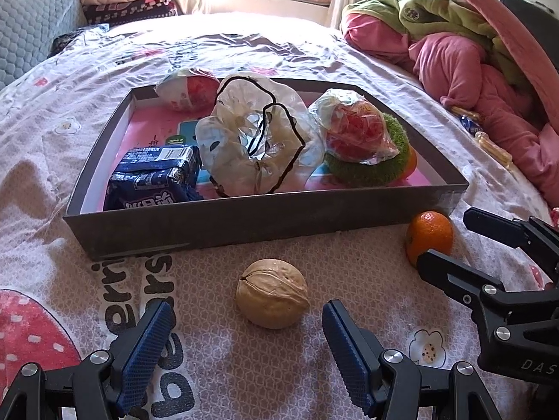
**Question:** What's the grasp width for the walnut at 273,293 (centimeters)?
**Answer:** 3.5

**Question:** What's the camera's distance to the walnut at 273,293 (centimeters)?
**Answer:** 11.2

